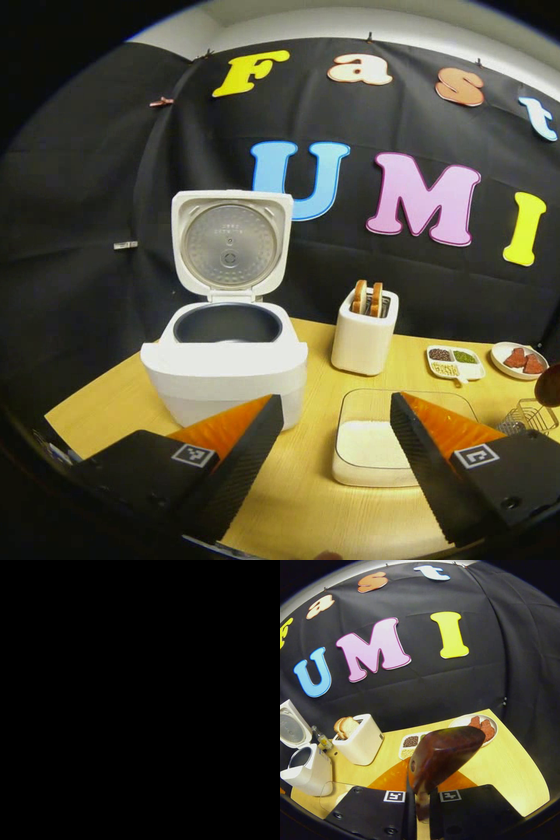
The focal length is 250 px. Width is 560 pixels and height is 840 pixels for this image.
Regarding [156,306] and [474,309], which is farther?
[156,306]

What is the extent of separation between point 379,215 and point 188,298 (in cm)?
76.3

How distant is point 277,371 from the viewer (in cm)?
27.0

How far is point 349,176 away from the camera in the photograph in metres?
0.681

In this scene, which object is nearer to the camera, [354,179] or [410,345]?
[410,345]

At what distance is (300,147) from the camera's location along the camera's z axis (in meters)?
0.700

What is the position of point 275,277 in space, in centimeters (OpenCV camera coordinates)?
(-1.0, -0.7, 54.1)

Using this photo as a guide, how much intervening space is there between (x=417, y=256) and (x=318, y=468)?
0.684 m

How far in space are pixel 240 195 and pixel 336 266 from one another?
1.393 ft

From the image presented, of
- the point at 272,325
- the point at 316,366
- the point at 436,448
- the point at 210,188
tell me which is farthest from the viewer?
the point at 210,188

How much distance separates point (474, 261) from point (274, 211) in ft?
2.105

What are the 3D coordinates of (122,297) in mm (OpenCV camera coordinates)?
(-653, 72, 863)

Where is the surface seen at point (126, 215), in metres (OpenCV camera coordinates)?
(-0.629, -0.288, 0.831)

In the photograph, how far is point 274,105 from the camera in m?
0.685

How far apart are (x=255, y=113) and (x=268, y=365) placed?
0.907 meters

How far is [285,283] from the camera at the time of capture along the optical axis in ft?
2.670

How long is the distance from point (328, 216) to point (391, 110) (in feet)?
1.588

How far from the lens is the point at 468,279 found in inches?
24.74

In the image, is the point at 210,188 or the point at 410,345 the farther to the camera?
the point at 210,188

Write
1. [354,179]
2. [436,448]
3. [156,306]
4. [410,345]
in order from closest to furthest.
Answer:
[436,448] → [410,345] → [354,179] → [156,306]

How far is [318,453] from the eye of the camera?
0.297m

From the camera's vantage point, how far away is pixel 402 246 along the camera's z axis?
679 millimetres

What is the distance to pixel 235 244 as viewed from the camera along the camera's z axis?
0.501 m
